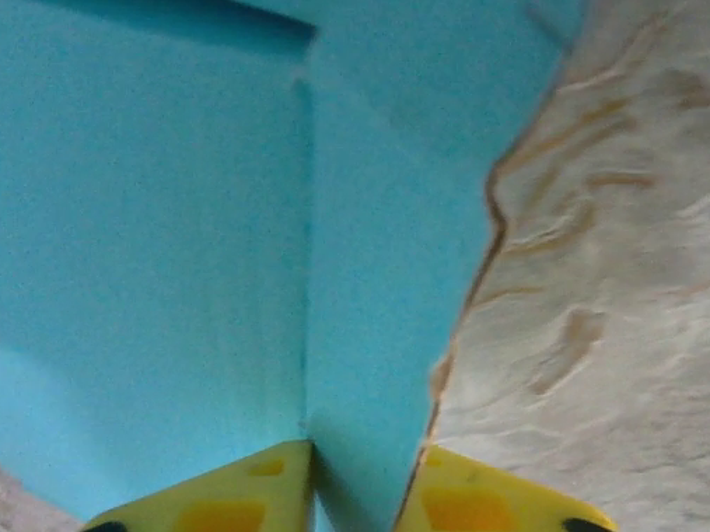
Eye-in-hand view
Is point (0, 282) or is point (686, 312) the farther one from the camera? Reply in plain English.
Of point (0, 282) and point (686, 312), the one with the larger depth is point (0, 282).
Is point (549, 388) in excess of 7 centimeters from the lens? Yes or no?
Yes
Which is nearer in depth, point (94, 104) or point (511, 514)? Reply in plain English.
Weighing point (94, 104) against point (511, 514) for camera distance, the nearer is point (511, 514).
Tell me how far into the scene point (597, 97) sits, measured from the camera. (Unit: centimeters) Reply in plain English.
The distance between the camera and point (597, 97) comes out to 6.9 centimeters.
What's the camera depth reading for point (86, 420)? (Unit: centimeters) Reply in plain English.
The scene depth at point (86, 420) is 17.7 centimeters.
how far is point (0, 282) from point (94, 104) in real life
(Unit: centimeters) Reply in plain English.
Measured point to point, point (94, 104) and point (0, 282) are 7.4 centimeters apart.
